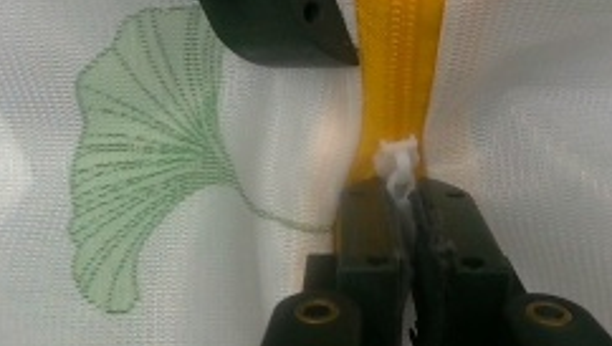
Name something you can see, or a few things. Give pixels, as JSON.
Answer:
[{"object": "yellow zipper", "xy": [398, 39]}]

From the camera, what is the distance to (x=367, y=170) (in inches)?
4.13

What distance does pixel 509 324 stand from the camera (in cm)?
6.7

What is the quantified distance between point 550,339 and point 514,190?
0.227 ft

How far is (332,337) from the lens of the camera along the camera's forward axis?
6.5 cm

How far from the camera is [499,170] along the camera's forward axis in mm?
126

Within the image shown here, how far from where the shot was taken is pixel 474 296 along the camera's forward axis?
0.07 m

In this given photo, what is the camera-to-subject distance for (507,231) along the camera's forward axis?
12.4cm

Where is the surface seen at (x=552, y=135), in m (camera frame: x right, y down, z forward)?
(0.057, -0.009, 0.123)

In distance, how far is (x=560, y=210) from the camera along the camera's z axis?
12.1 centimetres

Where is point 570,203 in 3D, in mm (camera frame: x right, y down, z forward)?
(61, 7, 122)

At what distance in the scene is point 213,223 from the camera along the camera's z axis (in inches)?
4.89
